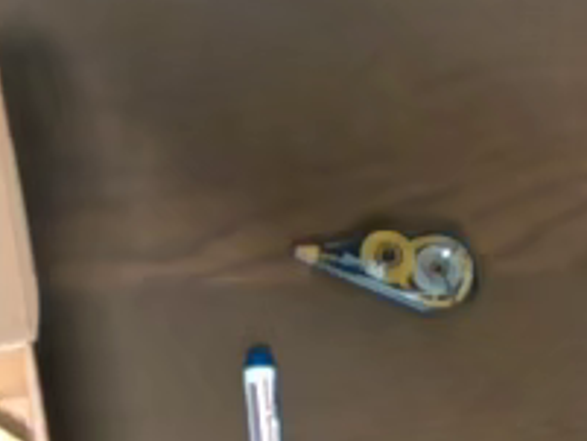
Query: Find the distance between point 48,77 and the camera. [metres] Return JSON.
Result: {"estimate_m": 0.520}
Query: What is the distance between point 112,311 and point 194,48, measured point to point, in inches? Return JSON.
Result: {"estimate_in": 6.4}
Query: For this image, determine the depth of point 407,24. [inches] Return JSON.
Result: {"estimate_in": 23.0}
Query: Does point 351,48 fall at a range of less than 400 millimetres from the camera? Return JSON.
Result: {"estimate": false}
